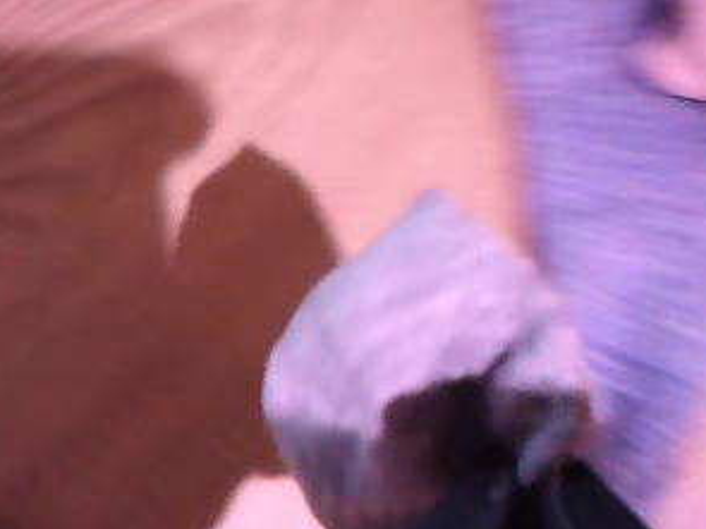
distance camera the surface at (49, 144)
32.2 centimetres or so.
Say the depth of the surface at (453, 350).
That's 13.1 centimetres.
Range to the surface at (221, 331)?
That's 31.9 centimetres.
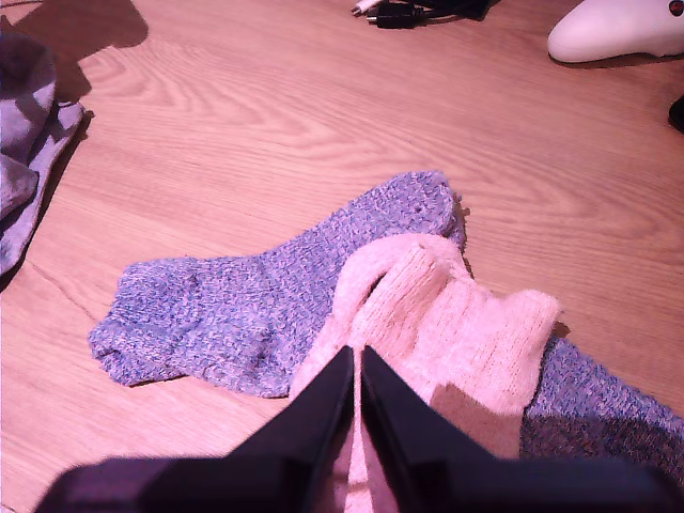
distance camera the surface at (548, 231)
30.6 centimetres or so.
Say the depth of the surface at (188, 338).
That's 26.4 centimetres.
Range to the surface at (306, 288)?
That's 28.9 centimetres.
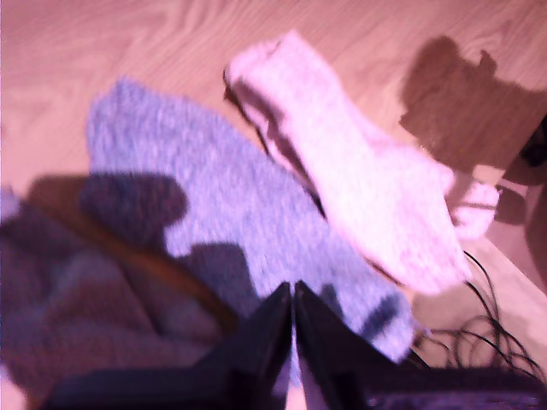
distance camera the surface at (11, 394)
20.4 centimetres or so.
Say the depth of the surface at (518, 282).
That's 130.3 centimetres.
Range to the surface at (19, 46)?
That's 25.5 centimetres.
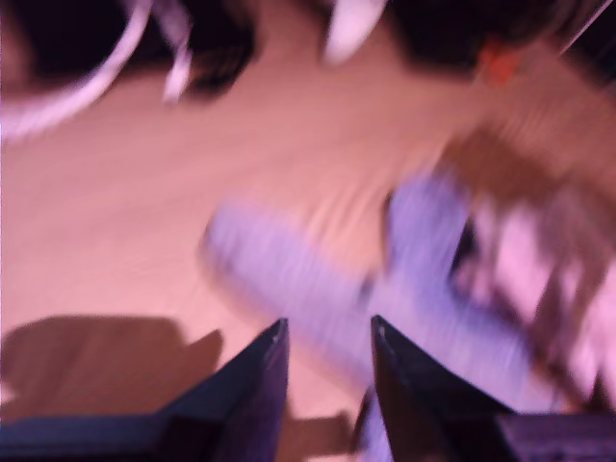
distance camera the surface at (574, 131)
50.1 centimetres or so.
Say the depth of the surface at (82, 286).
That's 23.6 centimetres.
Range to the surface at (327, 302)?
That's 28.0 centimetres.
